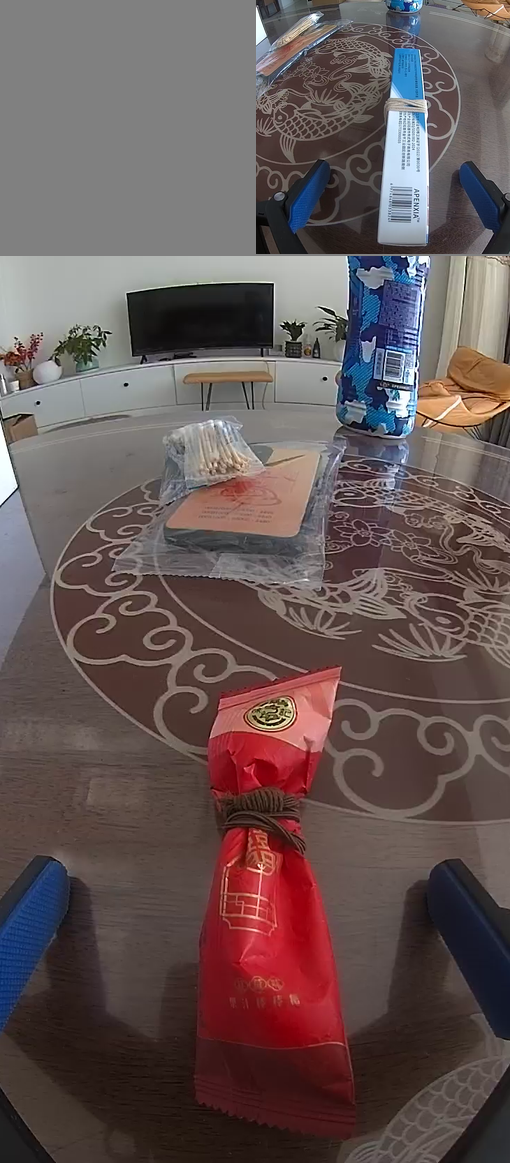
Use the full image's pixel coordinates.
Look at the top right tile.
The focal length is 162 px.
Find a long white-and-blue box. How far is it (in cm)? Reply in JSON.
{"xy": [407, 146], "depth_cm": 8.2}
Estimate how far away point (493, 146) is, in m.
0.126
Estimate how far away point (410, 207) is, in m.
0.064
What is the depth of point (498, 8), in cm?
103.7
